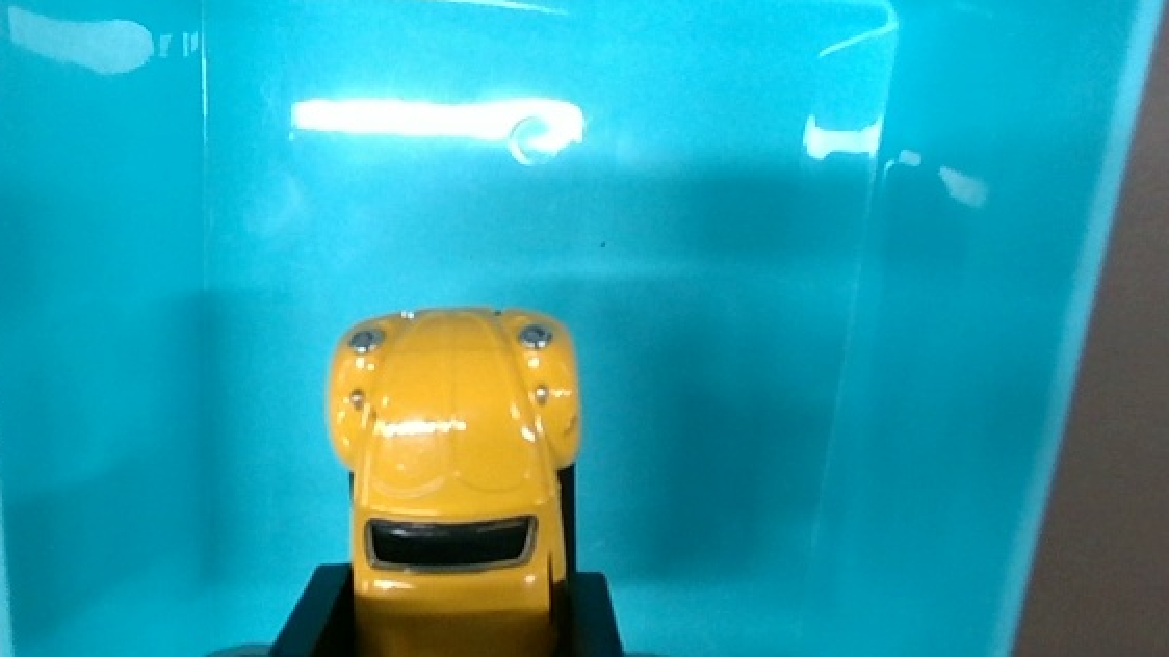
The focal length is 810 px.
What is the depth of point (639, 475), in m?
0.28
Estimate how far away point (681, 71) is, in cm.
25.3
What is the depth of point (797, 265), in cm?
26.2
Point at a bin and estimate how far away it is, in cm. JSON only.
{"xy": [90, 352], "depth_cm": 21.9}
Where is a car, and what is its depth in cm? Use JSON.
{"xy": [452, 518], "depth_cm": 13.7}
